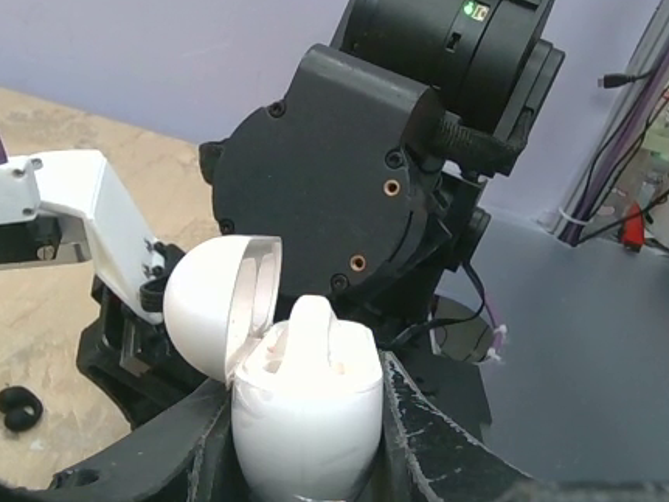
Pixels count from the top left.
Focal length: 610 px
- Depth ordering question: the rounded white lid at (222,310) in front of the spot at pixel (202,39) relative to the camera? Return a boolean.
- true
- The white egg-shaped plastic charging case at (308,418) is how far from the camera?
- 8.7 centimeters
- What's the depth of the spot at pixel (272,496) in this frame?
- 9.2 centimeters
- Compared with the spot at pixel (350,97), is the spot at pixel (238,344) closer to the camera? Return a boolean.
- true
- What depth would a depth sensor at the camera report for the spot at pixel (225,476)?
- 8.8 centimeters
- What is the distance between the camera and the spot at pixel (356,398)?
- 9.0 centimeters
